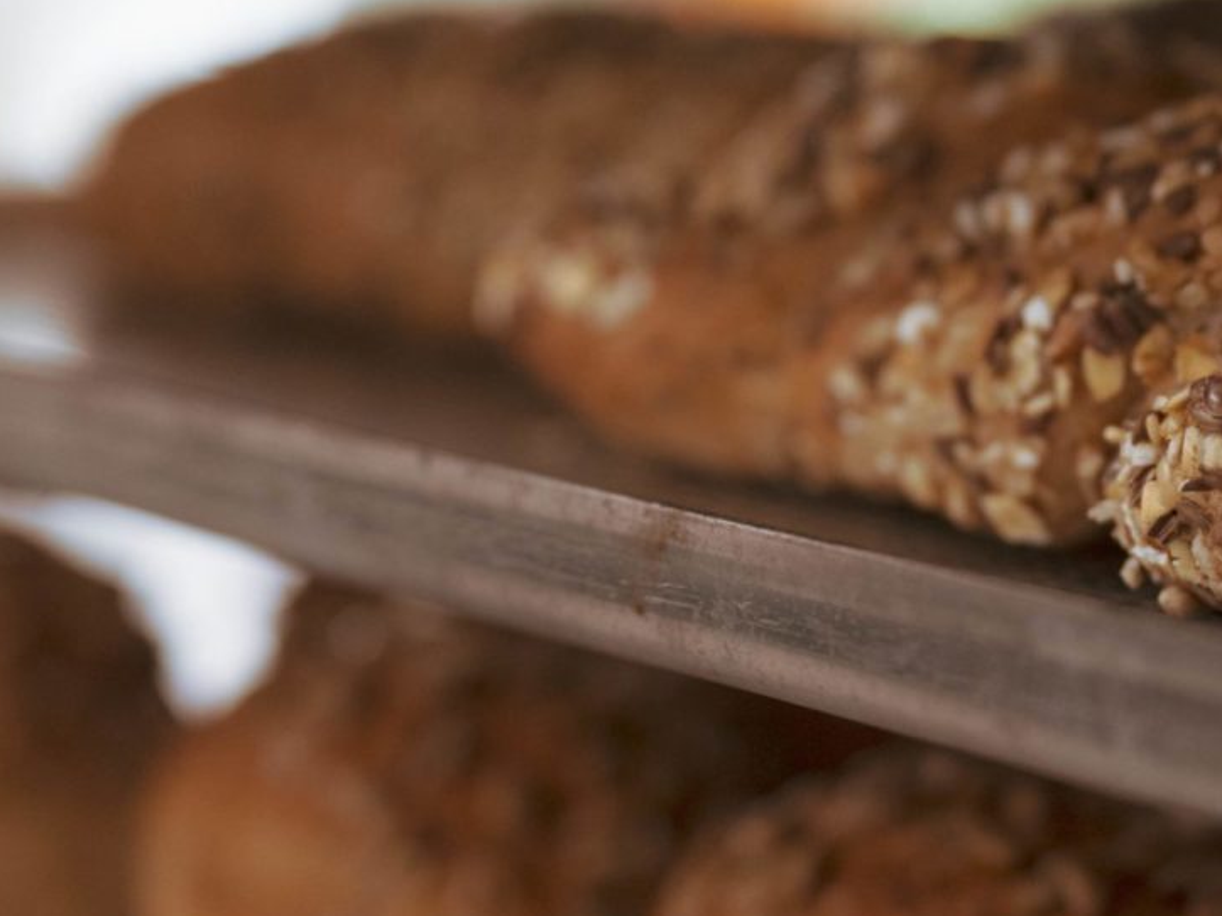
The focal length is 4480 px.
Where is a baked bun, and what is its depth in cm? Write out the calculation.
Pixel: (413, 156)
Edge pixels: (95, 232), (829, 46)
Span in pixels = √((829 - 95)² + (232 - 46)²) = 757 px
Actual span ≈ 11.4 cm
Distance from the camera = focal length × actual span / span in pixels = 4480 × 11.4 / 757 = 67.5 cm
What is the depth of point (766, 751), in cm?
63.1
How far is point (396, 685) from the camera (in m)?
0.63
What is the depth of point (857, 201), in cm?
56.5
